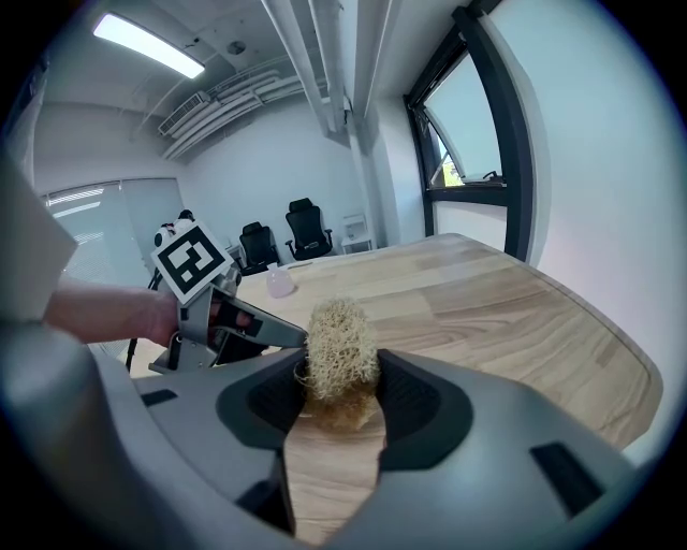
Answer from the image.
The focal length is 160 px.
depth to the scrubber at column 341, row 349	8.4 centimeters
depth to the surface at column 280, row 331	17.0 centimeters
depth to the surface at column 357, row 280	42.8 centimeters
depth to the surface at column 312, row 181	223.3 centimeters
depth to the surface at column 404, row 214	135.6 centimeters
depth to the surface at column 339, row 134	195.9 centimeters
